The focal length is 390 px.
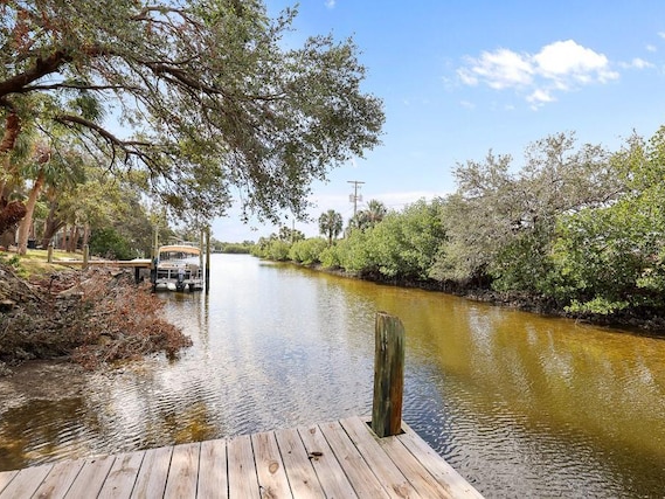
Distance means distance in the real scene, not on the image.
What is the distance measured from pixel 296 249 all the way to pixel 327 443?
51.4 metres

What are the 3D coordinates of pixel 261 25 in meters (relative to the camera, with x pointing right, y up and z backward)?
(-0.86, 2.70, -4.70)

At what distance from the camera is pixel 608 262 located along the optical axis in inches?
502

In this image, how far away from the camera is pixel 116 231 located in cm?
3880

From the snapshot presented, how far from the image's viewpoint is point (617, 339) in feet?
37.8

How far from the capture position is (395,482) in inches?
103

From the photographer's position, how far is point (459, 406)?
643cm

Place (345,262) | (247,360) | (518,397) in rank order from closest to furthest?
1. (518,397)
2. (247,360)
3. (345,262)

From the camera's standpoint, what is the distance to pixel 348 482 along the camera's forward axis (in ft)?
8.54

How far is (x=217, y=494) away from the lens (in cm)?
246

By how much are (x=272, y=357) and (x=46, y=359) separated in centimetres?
456

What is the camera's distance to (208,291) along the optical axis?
842 inches

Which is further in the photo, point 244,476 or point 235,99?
point 235,99

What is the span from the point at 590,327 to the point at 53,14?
1561 cm

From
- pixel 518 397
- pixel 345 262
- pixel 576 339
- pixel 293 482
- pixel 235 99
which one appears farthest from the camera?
pixel 345 262

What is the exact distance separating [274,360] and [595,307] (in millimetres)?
10771

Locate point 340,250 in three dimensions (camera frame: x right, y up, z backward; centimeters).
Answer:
(79, -11, -3863)

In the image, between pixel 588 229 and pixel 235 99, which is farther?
pixel 588 229

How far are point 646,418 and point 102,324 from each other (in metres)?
10.8

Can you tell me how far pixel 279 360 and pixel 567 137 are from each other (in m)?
14.8

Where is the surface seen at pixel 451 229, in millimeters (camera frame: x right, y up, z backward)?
(6019, 1005, -19845)

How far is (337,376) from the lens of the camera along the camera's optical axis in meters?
7.79
